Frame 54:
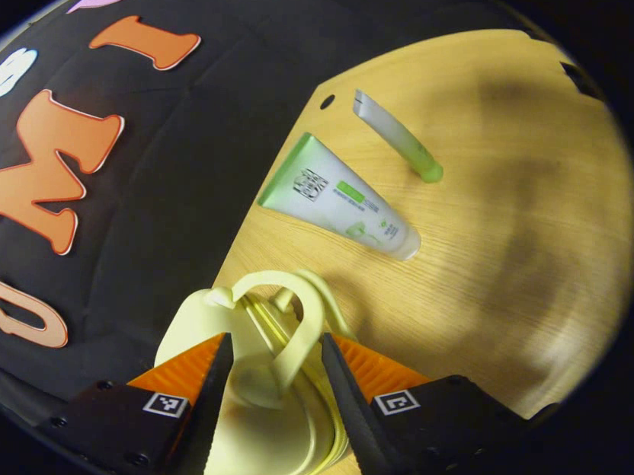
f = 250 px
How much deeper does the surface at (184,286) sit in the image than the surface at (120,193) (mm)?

About 157 millimeters further away.

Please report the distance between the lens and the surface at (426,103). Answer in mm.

The surface at (426,103) sits about 284 millimeters away.

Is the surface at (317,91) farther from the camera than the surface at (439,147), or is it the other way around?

The surface at (317,91) is deeper.

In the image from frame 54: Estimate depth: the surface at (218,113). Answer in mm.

Looks like 467 millimeters.

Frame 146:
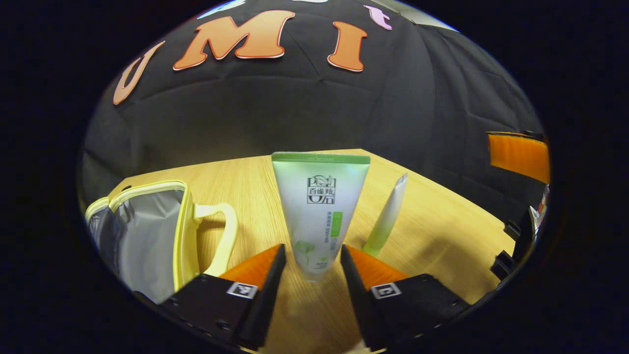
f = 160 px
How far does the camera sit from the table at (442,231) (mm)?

It's 212 millimeters away.

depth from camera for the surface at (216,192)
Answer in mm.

Around 297 millimeters.

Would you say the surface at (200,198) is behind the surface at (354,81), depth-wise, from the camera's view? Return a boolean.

false

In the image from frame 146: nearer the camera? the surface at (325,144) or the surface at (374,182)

Going with the surface at (374,182).

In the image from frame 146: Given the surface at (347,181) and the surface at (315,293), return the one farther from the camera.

My answer is the surface at (315,293).

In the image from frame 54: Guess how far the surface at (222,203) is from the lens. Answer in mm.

I'd estimate 551 millimeters.

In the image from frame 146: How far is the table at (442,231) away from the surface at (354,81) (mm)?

Looks like 617 millimeters.

